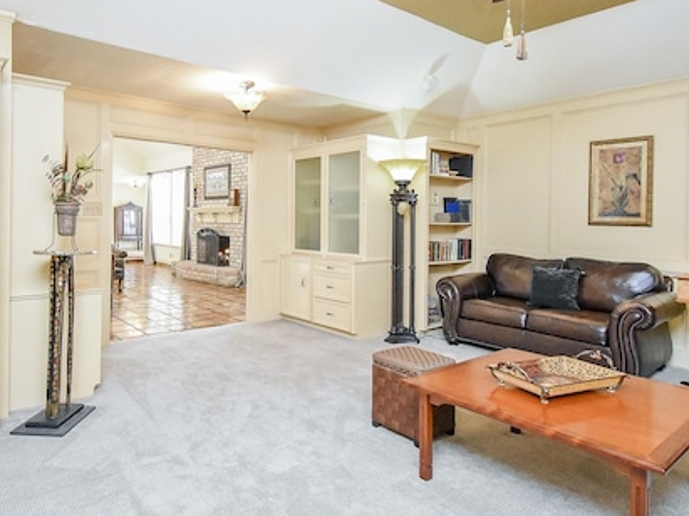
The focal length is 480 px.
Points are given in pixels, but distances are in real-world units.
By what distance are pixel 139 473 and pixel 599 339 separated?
352 centimetres

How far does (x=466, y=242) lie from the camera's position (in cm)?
608

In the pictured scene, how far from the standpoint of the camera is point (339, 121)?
5.98 m

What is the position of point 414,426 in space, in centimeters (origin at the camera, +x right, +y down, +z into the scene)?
(37, 93, 285)

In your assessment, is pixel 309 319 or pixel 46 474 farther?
pixel 309 319

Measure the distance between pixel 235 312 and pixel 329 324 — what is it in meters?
1.65

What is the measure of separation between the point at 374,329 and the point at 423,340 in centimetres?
52

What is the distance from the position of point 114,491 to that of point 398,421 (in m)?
1.55

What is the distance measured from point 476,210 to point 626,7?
8.25ft

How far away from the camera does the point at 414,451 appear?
2778 millimetres

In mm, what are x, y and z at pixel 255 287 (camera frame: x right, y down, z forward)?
(-1106, 350, 5839)

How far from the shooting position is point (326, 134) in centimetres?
641

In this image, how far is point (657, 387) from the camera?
8.87 ft

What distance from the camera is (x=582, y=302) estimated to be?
4752 millimetres

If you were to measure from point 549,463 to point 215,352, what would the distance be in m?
2.85

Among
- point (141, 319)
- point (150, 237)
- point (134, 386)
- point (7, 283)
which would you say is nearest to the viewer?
point (7, 283)

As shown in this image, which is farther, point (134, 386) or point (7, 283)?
point (134, 386)

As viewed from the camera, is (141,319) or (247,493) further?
(141,319)

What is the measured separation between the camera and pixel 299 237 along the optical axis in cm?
599

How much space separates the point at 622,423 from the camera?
219 centimetres

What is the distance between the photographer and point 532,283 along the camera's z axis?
4.93m

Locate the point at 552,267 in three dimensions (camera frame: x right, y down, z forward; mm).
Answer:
(1982, 72, 5054)

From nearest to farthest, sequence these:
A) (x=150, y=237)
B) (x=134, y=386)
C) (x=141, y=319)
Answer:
(x=134, y=386), (x=141, y=319), (x=150, y=237)
